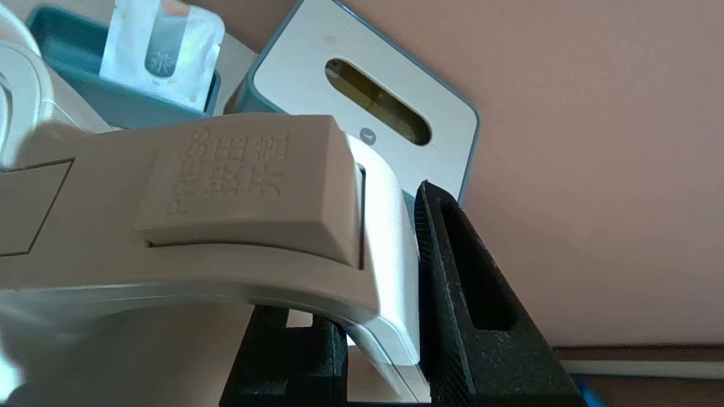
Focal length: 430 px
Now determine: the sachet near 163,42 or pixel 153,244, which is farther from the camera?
The more distant is the sachet near 163,42.
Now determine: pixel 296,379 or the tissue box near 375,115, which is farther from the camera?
The more distant is the tissue box near 375,115.
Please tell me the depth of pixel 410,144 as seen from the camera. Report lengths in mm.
The depth is 303 millimetres.
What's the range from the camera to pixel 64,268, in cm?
Approximately 7.3 centimetres.
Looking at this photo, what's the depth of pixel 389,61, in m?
Its depth is about 0.316 metres.
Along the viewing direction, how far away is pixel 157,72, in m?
The camera is 0.283 metres from pixel 157,72.
